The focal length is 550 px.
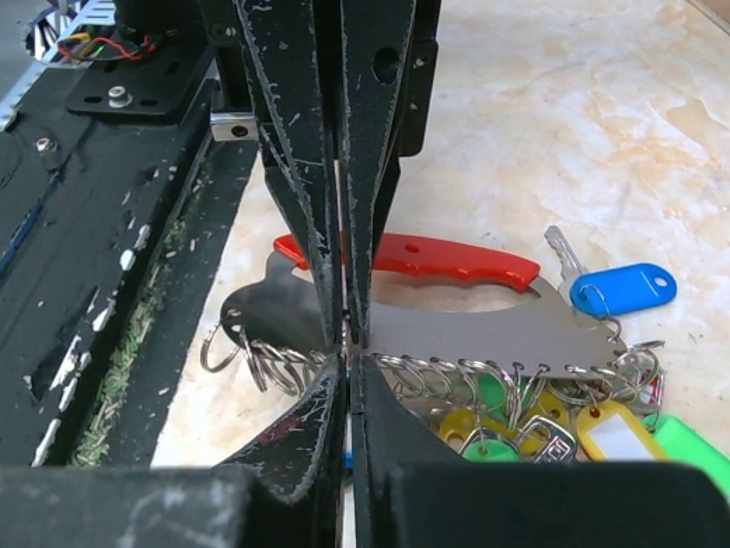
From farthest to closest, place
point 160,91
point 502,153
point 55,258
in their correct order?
point 160,91, point 502,153, point 55,258

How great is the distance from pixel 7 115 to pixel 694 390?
0.390 meters

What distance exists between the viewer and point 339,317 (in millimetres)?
162

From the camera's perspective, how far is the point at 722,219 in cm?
26.5

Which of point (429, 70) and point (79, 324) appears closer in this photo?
point (429, 70)

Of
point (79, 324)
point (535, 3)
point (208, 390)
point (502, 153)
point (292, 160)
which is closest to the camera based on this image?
point (292, 160)

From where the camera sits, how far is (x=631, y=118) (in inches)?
12.36

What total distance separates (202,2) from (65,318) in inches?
6.25

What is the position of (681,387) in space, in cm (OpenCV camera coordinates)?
(12.6, 4.5, 21.4)

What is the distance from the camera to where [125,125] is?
324 millimetres

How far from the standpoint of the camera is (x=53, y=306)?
249mm

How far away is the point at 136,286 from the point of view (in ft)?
0.878

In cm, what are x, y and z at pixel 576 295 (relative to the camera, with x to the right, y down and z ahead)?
(9.2, 0.9, 23.8)

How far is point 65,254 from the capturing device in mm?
266

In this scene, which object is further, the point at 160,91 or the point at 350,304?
the point at 160,91

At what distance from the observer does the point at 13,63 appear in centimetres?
36.6

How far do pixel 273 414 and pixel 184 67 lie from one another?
23.4cm

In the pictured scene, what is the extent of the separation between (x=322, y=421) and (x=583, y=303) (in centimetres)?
17.3

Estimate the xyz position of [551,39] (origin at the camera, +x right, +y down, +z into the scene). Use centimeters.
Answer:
(12.3, -15.4, 36.5)

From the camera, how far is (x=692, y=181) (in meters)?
0.282

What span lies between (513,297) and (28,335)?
0.214 meters

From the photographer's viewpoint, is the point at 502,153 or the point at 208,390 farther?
the point at 502,153

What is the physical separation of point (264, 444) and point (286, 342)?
0.088 meters
